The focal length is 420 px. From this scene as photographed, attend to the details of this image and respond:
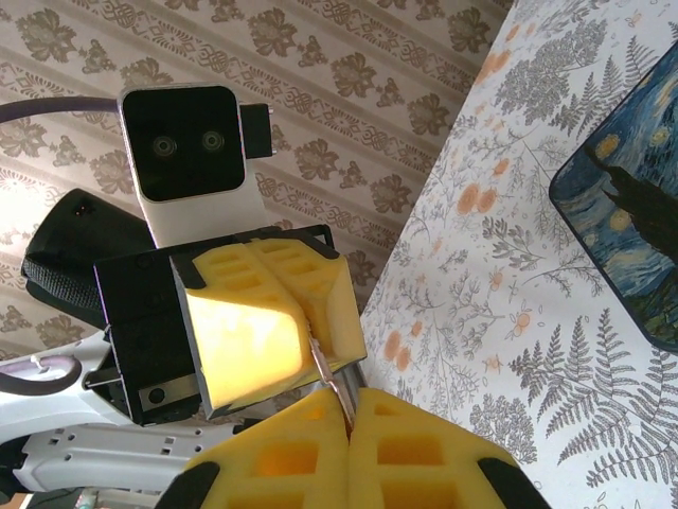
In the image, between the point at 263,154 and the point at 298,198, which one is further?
the point at 298,198

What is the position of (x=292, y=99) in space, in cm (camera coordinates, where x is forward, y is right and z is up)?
(63.4, -7.6, 23.8)

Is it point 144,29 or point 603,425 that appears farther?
point 144,29

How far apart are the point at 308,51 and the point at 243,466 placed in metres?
0.653

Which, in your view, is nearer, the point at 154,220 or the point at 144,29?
the point at 154,220

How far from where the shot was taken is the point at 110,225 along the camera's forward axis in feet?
0.730

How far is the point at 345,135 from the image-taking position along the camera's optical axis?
2.168 feet

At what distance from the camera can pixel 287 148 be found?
0.652m

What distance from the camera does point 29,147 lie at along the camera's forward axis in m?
0.581

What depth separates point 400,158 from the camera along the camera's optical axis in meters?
0.684

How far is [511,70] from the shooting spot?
50.3cm

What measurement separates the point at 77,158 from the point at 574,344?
0.657 meters

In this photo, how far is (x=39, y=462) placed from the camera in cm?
36.8

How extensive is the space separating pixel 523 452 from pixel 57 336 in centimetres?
68.3

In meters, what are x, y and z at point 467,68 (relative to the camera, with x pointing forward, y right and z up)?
(0.663, 0.203, 0.300)

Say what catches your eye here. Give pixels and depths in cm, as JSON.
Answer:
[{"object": "thin silvery metal strip", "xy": [326, 373], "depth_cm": 9.8}, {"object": "tin", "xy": [625, 234], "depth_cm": 18.5}]

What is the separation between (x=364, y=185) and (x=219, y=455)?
2.101ft

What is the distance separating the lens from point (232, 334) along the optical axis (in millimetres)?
107
